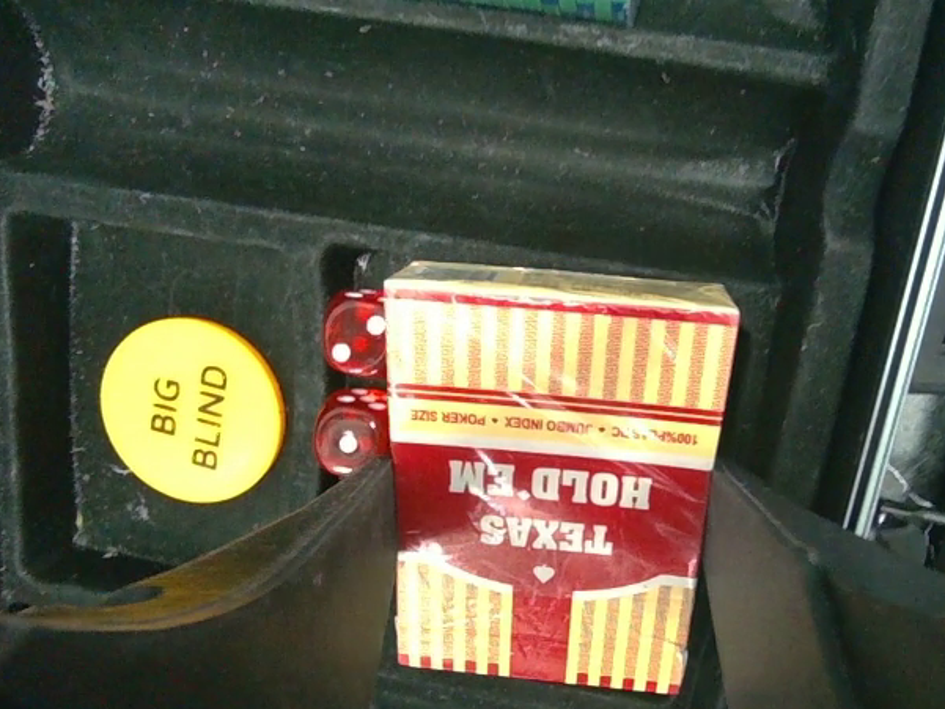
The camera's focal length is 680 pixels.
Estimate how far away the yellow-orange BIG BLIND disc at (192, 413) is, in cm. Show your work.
True size ≈ 4.9 cm
Edges: (192, 318), (192, 502)
Size in the image = 502 - 318 = 184 px
Depth = focal length × true size / size in the image = 680 × 4.9 / 184 = 18.1 cm
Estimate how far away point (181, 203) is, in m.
0.148
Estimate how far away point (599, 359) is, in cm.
11.9
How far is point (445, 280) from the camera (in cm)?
11.7
